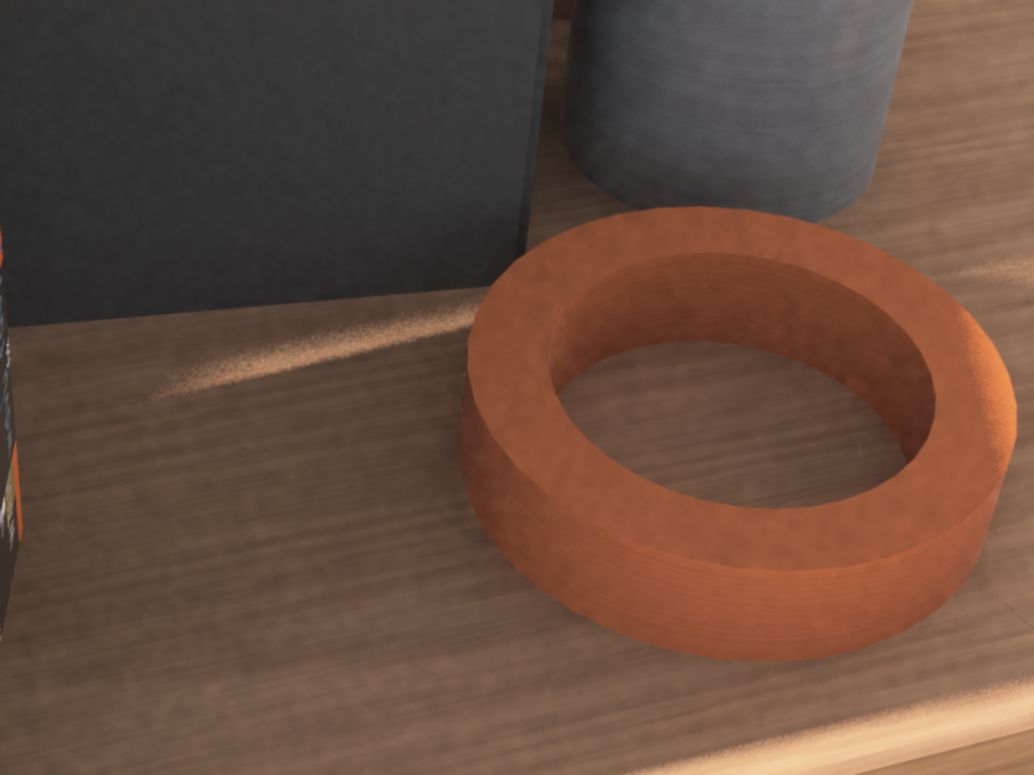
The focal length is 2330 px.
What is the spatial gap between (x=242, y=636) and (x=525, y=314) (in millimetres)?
88

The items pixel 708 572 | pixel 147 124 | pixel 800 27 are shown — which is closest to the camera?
pixel 708 572

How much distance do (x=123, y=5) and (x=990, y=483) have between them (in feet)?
0.61

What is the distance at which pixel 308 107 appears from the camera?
0.46m

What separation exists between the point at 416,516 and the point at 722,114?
0.12 m

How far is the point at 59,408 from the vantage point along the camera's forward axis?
46.5 centimetres

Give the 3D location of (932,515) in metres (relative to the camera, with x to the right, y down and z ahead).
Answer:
(0.076, 0.024, 0.428)

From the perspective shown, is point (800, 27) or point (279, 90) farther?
point (800, 27)

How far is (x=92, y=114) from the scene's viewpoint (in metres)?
0.45

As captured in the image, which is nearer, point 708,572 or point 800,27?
point 708,572

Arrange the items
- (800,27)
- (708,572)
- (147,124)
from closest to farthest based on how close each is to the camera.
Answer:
1. (708,572)
2. (147,124)
3. (800,27)

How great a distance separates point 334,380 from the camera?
47.9cm

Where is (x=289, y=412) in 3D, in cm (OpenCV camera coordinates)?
(-4.6, 0.5, 47.0)

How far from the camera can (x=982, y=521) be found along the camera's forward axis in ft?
1.44

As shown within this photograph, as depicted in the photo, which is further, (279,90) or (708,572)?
(279,90)

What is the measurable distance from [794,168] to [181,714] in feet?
0.64

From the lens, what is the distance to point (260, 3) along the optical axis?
445 millimetres

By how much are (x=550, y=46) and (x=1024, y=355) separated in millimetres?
149

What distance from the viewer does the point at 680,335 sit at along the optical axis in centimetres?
49.6

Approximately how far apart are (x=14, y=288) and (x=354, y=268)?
71 millimetres

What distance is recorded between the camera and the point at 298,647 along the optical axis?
42.3cm

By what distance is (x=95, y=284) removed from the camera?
1.575ft

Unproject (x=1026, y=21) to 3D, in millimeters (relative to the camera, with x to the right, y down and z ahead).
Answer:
(133, -96, 609)
